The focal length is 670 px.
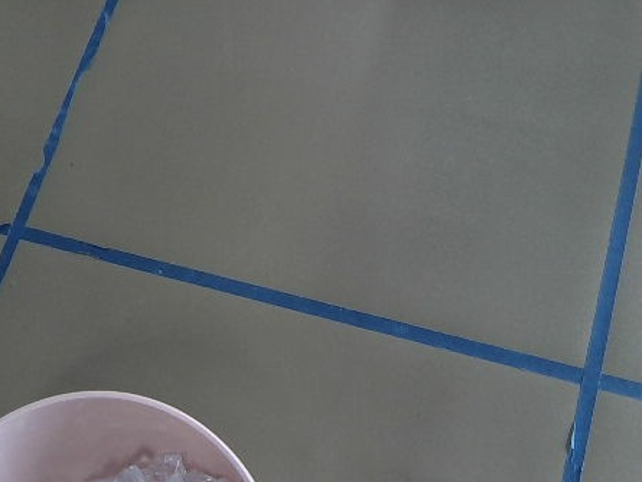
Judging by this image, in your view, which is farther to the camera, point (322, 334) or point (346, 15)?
point (346, 15)

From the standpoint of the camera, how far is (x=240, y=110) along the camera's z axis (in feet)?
1.600

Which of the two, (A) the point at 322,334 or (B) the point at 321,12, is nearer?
(A) the point at 322,334

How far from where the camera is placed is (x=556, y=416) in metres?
0.400

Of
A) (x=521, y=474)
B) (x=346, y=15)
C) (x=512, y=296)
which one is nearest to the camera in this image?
(x=521, y=474)

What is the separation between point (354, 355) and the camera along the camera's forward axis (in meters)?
0.427

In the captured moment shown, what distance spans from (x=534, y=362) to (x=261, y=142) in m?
0.238

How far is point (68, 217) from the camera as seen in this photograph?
481 millimetres

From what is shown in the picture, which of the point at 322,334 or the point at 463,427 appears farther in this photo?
the point at 322,334

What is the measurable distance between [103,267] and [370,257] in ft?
0.607

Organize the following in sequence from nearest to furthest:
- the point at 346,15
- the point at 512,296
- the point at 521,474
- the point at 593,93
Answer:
1. the point at 521,474
2. the point at 512,296
3. the point at 593,93
4. the point at 346,15

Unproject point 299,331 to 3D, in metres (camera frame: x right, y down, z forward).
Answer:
(-0.014, 0.059, 0.436)

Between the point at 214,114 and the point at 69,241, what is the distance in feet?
0.446

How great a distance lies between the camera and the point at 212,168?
1.567ft

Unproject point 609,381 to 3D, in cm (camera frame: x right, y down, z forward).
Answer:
(17.7, 8.6, 40.2)

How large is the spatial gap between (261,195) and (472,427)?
20.8 cm

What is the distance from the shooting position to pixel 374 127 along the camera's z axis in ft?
1.541

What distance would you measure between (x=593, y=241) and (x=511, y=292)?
6.3 cm

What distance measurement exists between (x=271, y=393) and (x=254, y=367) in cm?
2.1

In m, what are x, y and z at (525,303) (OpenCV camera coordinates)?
(0.131, 0.040, 0.422)

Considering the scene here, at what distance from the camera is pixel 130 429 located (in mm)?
380

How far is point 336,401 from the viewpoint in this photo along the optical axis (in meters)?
0.420

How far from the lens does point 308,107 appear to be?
0.481 m
